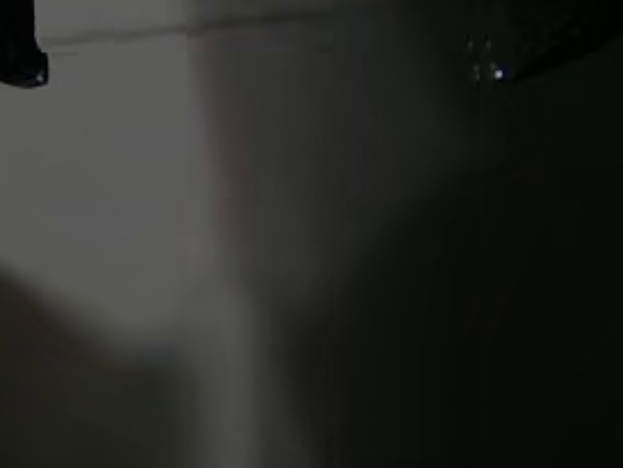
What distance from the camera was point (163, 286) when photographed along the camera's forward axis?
33.87 inches

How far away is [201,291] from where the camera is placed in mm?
873

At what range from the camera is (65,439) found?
876mm

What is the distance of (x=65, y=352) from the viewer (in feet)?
2.833

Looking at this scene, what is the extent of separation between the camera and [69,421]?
2.870 ft

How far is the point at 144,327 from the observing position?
87.8 cm
